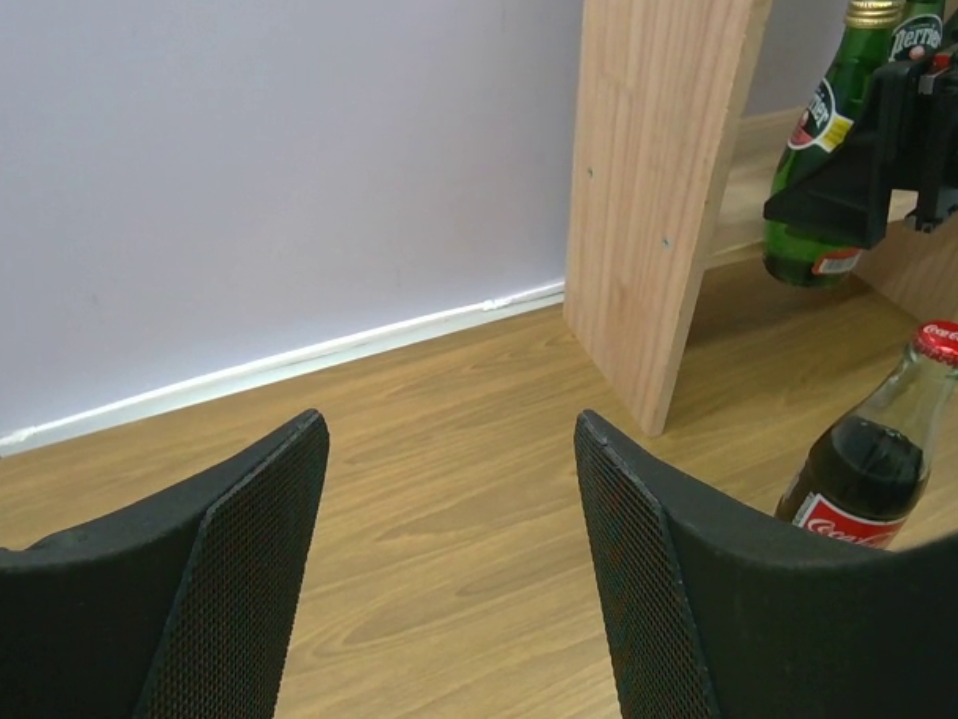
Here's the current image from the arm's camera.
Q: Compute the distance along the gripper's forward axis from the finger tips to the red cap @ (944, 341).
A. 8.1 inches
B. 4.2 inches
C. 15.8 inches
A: B.
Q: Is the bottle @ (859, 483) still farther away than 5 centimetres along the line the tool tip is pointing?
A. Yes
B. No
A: A.
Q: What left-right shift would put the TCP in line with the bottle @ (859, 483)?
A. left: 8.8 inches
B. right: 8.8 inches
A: B.
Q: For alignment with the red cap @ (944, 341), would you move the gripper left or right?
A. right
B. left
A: A.
